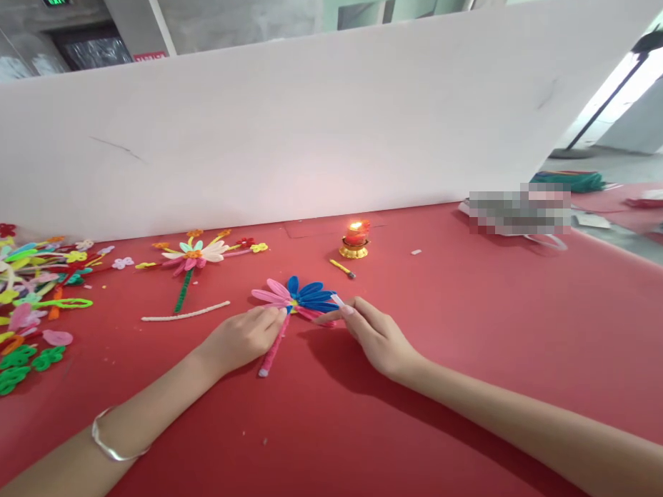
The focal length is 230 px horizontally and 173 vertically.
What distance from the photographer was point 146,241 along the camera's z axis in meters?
0.487

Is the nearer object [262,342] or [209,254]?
[262,342]

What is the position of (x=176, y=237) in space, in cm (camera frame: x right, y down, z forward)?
(-37.7, -3.7, 49.8)

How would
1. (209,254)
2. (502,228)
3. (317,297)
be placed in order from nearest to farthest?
1. (317,297)
2. (209,254)
3. (502,228)

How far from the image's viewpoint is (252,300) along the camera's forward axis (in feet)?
1.188

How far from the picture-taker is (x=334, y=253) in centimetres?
48.3

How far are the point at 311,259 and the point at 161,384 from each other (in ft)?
1.094

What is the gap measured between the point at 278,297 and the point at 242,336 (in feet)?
0.390

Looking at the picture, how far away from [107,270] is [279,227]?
1.339ft

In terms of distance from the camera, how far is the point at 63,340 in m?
0.263

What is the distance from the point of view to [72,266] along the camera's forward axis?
14.44 inches

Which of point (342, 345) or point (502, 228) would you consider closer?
point (342, 345)

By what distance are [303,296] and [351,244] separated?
161mm

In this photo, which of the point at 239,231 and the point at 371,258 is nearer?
the point at 371,258

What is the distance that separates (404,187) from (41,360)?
2.685 ft

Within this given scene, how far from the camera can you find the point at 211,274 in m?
0.410

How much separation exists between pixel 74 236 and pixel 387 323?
2.477 ft

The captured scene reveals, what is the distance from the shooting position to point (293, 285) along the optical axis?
392 millimetres

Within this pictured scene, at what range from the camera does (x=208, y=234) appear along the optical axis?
517 mm

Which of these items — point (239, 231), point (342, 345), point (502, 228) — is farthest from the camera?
point (502, 228)

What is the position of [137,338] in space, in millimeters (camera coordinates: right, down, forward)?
(-288, 182, 286)

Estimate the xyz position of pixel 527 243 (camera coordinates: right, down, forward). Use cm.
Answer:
(35.0, -1.1, 53.8)

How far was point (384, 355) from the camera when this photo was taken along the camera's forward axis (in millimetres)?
254
